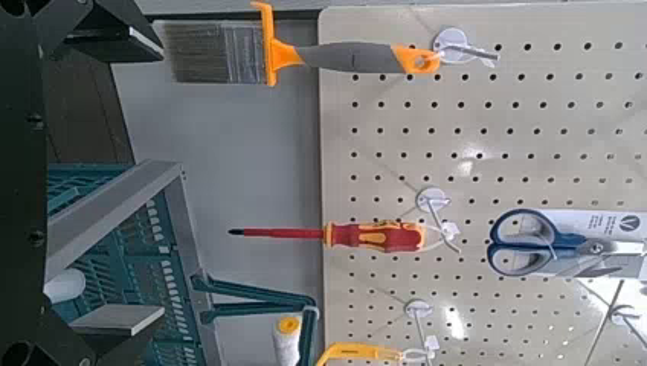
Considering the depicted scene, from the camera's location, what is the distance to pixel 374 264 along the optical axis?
452mm

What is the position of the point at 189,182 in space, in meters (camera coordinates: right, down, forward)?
(-0.187, -0.007, 0.455)

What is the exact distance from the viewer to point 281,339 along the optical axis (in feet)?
1.275

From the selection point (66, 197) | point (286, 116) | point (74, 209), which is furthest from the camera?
point (286, 116)

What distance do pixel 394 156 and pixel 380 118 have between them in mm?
48

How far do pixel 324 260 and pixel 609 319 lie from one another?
411mm

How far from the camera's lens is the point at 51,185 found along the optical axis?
0.831 ft

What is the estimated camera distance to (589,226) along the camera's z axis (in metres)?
0.320

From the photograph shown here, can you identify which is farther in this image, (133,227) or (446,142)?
(446,142)

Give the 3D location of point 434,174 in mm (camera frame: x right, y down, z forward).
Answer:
(129, -15, 394)

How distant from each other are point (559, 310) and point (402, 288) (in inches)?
8.81

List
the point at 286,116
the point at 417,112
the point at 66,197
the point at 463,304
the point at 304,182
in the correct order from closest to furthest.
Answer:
the point at 66,197 → the point at 417,112 → the point at 286,116 → the point at 304,182 → the point at 463,304

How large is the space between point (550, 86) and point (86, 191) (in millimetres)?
440

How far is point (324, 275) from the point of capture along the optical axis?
0.466m

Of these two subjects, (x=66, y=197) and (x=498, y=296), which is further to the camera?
(x=498, y=296)

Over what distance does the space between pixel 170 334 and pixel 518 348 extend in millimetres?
488

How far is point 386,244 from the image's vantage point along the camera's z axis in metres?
0.327

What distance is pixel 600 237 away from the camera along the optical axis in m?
0.322

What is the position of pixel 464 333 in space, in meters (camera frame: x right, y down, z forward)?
(0.207, 0.219, 0.491)

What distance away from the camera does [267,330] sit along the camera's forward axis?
1.824 ft

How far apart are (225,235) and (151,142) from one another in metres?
0.162

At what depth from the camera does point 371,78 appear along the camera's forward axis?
356mm

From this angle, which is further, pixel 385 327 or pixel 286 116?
pixel 385 327
